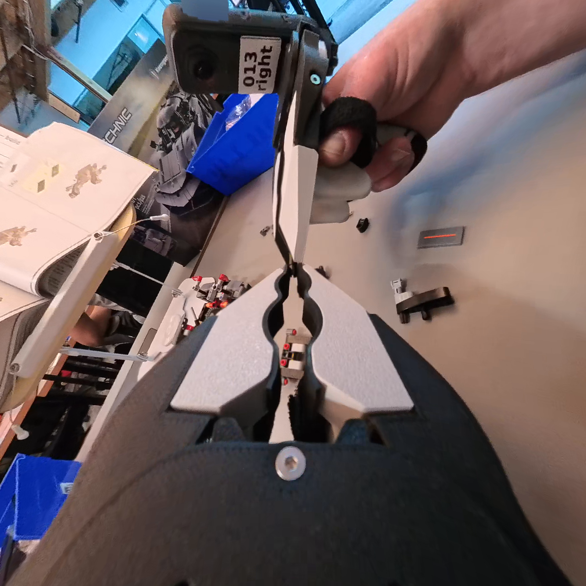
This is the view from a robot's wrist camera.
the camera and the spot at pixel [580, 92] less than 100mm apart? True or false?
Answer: false
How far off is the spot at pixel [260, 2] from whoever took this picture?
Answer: Somewhere near 1870mm.
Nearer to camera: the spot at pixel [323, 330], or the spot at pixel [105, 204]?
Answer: It looks like the spot at pixel [323, 330] is nearer.
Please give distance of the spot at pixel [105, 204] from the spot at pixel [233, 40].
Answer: 307mm
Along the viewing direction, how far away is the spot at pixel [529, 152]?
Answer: Around 187mm.
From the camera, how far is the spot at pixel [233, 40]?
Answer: 165mm, roughly.
